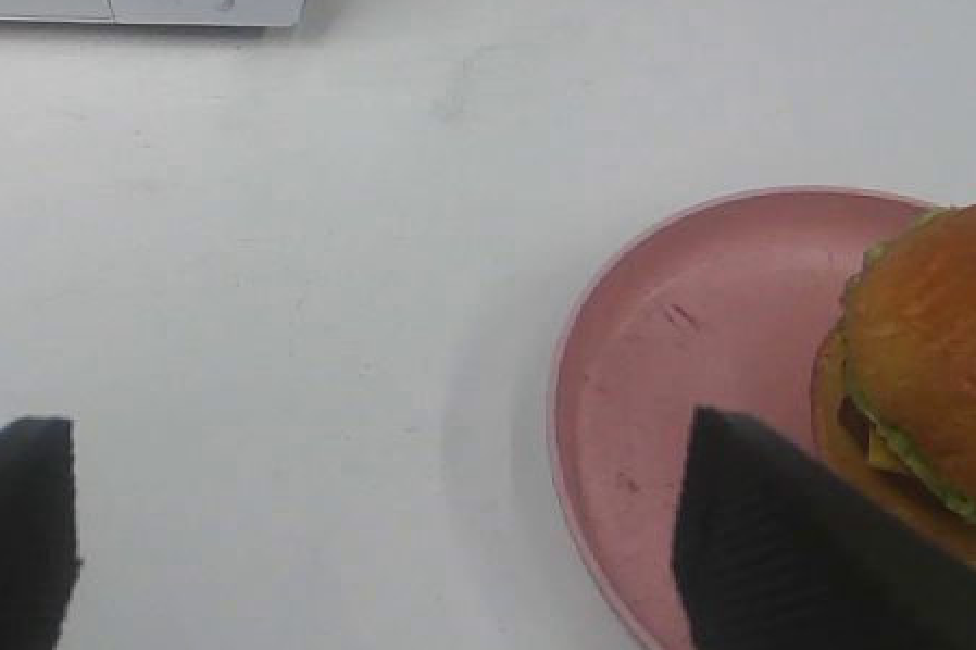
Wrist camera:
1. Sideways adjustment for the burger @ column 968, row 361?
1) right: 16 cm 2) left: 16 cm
1
